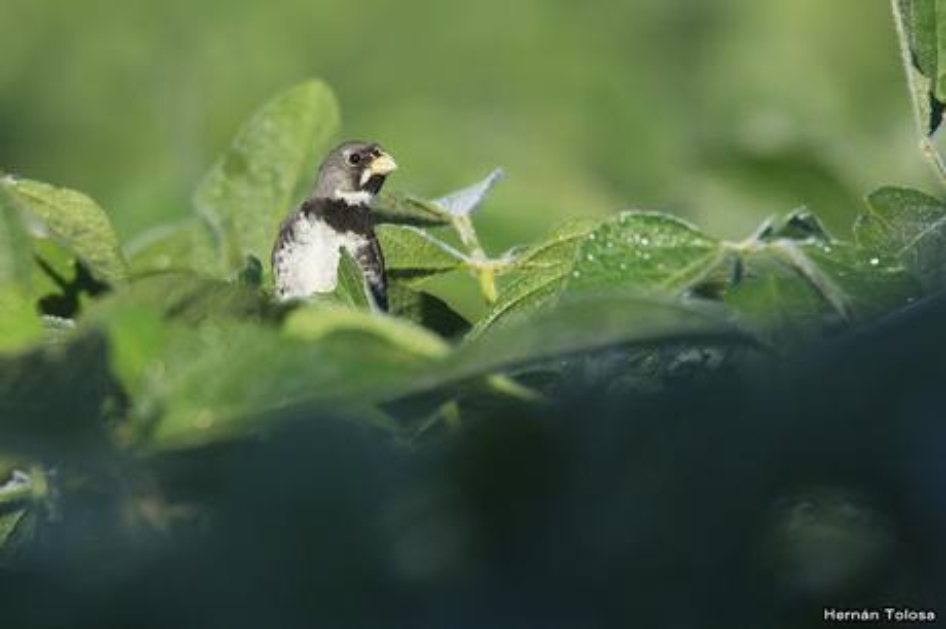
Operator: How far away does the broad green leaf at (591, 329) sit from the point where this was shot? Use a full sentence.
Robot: In camera coordinates, the broad green leaf at (591, 329) has a depth of 95.5 cm.
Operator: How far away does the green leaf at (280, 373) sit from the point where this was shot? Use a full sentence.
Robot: In camera coordinates, the green leaf at (280, 373) has a depth of 94.6 cm.
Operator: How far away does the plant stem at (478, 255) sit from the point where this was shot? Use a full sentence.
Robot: In camera coordinates, the plant stem at (478, 255) has a depth of 129.7 cm.
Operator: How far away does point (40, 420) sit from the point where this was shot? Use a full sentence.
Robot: In camera coordinates, point (40, 420) has a depth of 93.9 cm.
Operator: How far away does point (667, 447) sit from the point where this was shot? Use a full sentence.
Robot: In camera coordinates, point (667, 447) has a depth of 89.6 cm.
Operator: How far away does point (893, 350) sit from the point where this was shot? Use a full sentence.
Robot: In camera coordinates, point (893, 350) has a depth of 91.4 cm.
